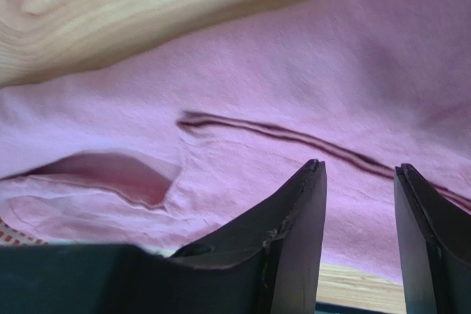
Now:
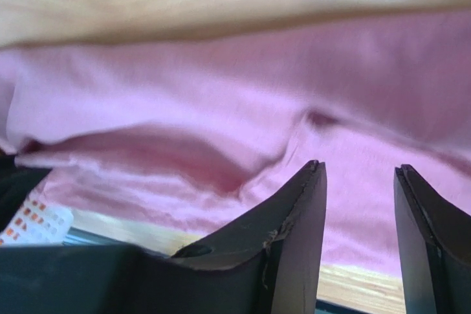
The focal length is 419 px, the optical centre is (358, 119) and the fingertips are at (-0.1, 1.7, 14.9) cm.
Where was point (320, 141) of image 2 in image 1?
[201, 143]
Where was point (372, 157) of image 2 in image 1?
[258, 152]
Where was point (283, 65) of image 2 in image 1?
[151, 81]
